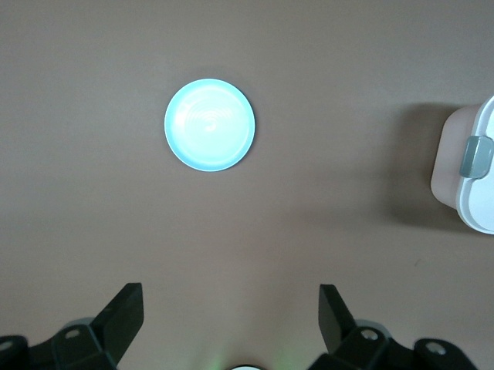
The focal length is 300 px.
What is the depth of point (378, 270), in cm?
65.9
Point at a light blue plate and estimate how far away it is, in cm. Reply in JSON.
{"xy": [210, 125], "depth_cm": 61.5}
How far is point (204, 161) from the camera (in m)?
0.63
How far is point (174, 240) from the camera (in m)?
0.67
